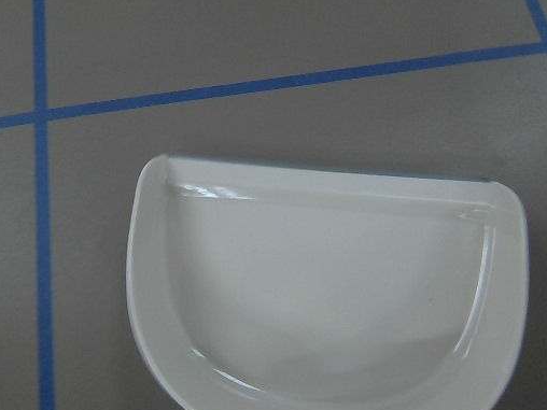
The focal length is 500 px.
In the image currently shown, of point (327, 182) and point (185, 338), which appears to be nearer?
point (185, 338)

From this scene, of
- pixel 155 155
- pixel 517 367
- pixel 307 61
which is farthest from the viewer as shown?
pixel 307 61

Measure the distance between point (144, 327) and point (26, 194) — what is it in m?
0.134

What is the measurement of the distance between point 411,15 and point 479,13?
0.053 metres

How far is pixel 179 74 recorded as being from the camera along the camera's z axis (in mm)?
388

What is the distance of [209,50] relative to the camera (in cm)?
39.6

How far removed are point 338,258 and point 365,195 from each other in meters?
0.048

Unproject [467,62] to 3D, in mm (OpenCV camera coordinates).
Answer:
(147, -107, 388)

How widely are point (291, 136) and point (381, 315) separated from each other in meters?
0.142

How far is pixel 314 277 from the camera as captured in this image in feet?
1.080

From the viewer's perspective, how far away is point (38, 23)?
1.333 ft

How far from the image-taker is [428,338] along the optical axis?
0.317 m

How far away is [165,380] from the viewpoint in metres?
0.302

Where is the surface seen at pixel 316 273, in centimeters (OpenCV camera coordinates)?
(2.8, 4.6, 33.0)

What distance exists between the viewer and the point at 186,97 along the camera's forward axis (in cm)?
38.1

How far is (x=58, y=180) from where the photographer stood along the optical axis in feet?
1.176

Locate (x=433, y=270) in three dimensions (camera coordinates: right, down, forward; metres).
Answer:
(0.105, 0.043, 0.331)

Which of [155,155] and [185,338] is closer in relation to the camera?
[185,338]

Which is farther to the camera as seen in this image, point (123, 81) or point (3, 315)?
point (123, 81)

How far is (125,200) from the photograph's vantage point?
13.86 inches

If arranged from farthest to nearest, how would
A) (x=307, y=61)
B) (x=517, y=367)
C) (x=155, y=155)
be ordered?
(x=307, y=61) → (x=155, y=155) → (x=517, y=367)

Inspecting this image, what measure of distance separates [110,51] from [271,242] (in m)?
0.204

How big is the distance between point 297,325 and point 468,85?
220 mm
